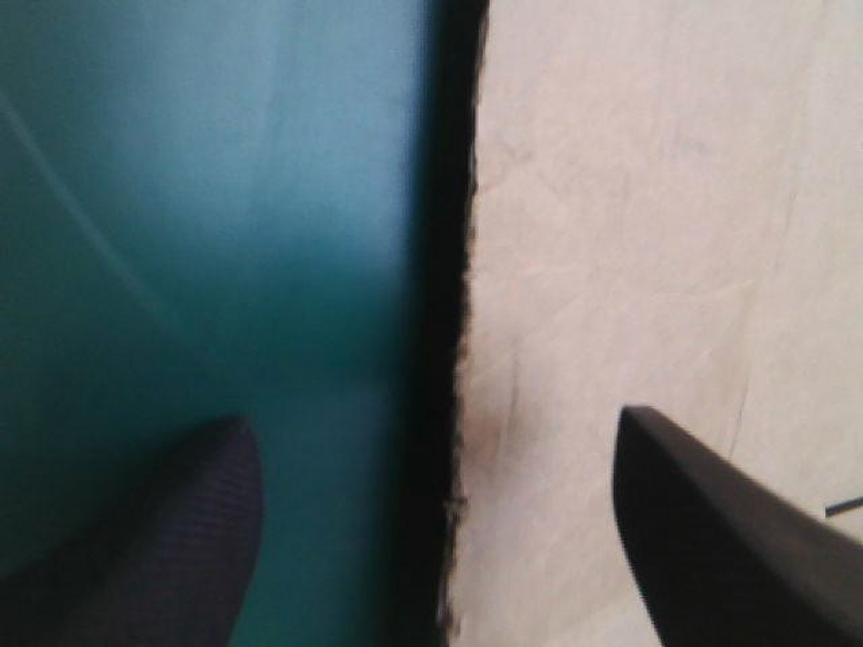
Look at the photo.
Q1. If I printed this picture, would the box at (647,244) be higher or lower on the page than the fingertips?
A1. higher

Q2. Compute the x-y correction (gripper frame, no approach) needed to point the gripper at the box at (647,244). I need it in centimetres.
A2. 5.2 cm right and 2.5 cm up

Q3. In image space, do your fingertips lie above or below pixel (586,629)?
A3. above

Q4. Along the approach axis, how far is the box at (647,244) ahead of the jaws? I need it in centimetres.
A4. 5.3 cm

